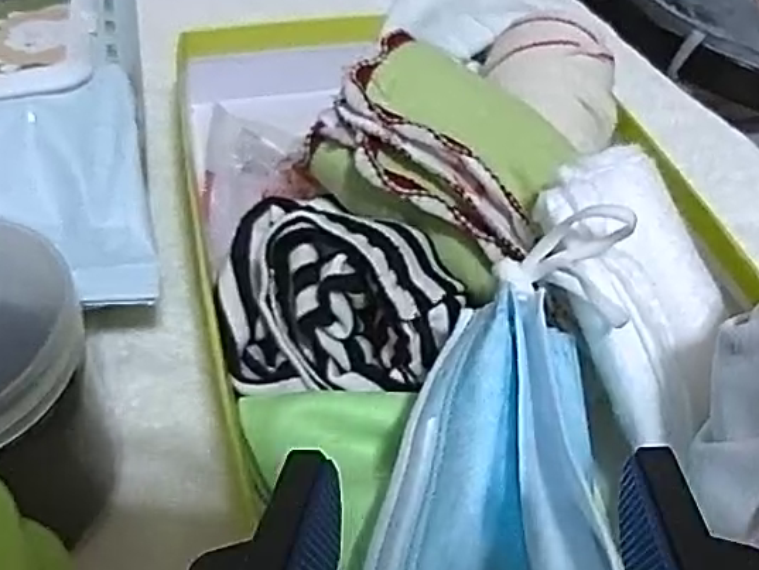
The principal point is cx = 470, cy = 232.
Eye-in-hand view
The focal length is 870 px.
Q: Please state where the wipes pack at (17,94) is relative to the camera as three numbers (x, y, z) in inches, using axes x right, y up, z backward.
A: [-5.1, 1.7, -8.7]
